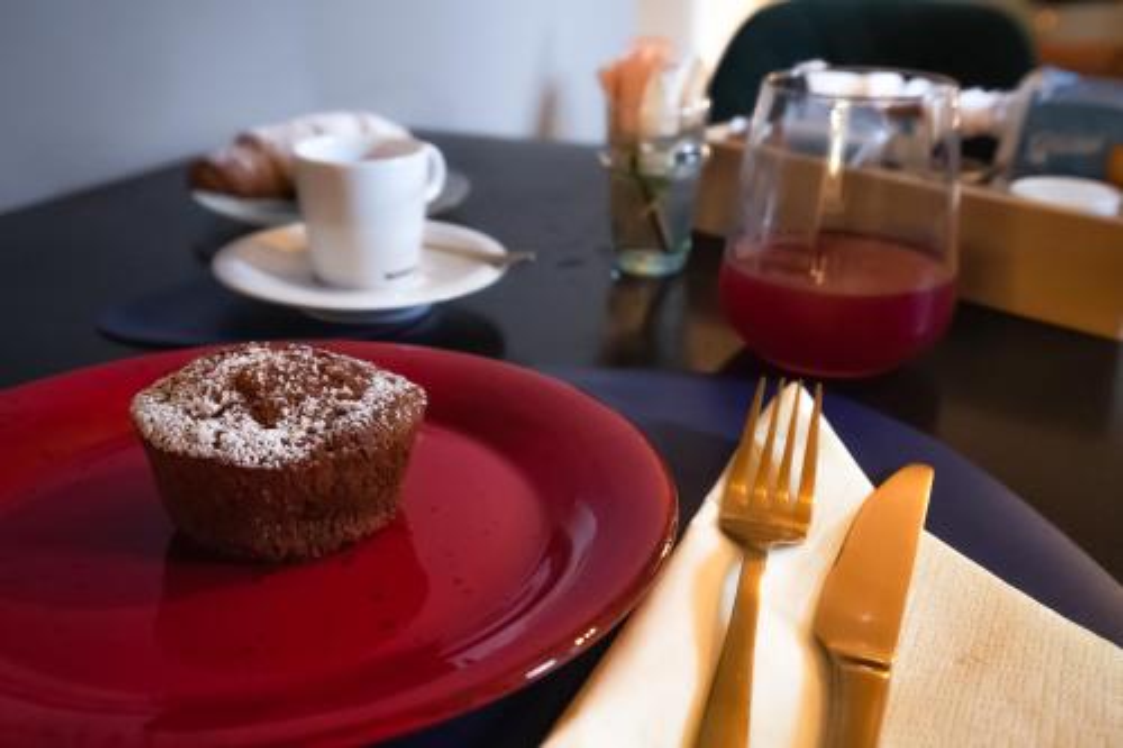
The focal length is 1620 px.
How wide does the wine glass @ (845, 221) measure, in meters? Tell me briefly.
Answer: The wine glass @ (845, 221) measures 0.086 meters across.
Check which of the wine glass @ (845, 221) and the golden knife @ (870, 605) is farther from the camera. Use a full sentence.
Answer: Of the wine glass @ (845, 221) and the golden knife @ (870, 605), the camera is farther from the wine glass.
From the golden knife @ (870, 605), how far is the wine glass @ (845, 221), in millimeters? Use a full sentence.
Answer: As the crow flies, the golden knife @ (870, 605) to the wine glass @ (845, 221) is 205 millimeters.
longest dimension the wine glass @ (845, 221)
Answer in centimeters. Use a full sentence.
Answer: The longest measurement of the wine glass @ (845, 221) is around 12.1 centimeters.
